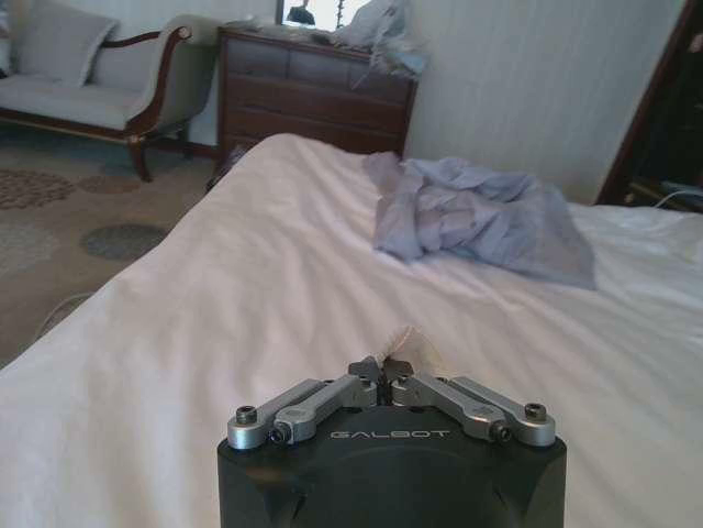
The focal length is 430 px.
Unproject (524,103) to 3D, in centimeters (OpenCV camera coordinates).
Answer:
(116.8, -114.2, 294.6)

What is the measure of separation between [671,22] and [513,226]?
3006 millimetres

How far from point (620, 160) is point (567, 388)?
10.335 ft

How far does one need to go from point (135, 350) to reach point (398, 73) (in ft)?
7.831

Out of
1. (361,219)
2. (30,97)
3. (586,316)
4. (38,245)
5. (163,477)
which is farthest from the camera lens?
(30,97)

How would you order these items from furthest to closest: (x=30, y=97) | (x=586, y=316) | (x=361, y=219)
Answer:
(x=30, y=97)
(x=361, y=219)
(x=586, y=316)

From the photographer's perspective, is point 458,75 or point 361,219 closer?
point 361,219

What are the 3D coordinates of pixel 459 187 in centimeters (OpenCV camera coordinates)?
(20.1, -15.8, 82.0)

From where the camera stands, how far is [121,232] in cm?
189.5

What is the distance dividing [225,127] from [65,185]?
0.916 meters

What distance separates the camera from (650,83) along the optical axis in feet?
9.214

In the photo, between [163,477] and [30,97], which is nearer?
[163,477]

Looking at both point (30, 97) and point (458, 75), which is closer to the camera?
point (30, 97)

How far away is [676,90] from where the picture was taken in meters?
2.712

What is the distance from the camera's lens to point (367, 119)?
2.563 metres

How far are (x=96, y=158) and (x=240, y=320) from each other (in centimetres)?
278.3

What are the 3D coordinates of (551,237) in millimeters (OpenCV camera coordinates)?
(353, -60, 770)

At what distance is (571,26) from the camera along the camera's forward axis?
2730 mm

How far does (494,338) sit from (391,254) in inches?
8.97

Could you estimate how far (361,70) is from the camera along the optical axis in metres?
2.442

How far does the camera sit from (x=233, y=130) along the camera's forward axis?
2596 mm

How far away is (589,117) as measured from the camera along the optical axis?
296.8 centimetres

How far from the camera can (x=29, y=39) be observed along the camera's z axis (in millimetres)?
2592
